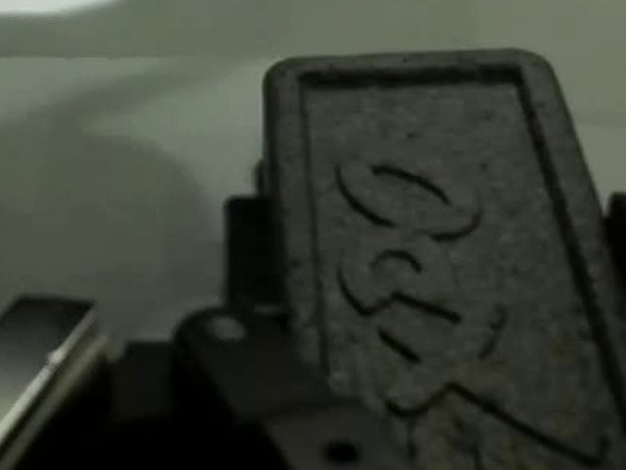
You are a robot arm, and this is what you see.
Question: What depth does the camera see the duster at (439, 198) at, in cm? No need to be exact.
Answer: roughly 17 centimeters

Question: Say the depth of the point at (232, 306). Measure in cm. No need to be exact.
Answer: roughly 13 centimeters

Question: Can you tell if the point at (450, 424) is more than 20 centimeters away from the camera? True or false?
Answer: false

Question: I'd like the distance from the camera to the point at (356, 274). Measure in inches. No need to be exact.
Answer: roughly 6 inches

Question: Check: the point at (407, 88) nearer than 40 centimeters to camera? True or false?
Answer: true

